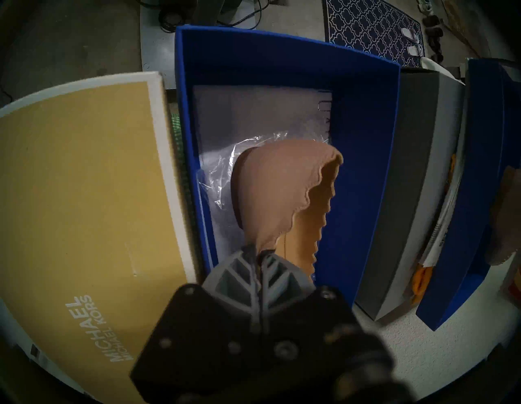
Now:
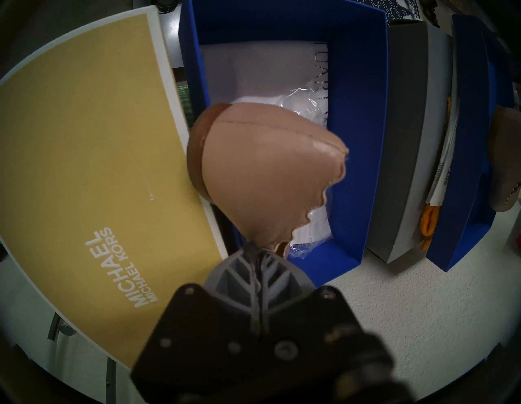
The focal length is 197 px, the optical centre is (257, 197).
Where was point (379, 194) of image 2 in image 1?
[373, 249]
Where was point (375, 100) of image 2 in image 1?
[377, 159]
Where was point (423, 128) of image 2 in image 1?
[425, 192]
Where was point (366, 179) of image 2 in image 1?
[360, 236]
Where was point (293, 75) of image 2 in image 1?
[293, 125]
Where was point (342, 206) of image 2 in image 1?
[334, 256]
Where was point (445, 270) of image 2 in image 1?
[433, 327]
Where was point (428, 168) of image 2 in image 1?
[426, 229]
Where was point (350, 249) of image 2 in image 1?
hidden
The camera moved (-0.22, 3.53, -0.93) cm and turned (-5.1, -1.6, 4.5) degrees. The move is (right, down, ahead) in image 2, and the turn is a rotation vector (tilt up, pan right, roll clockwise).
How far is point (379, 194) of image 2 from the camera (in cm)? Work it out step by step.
Match in image 1: (373, 249)
Lens distortion: too large to triangulate
Depth by eye ≈ 23.4 cm
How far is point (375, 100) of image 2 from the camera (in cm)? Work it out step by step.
Match in image 1: (377, 159)
Lens distortion: too large to triangulate
Depth by eye ≈ 17.8 cm
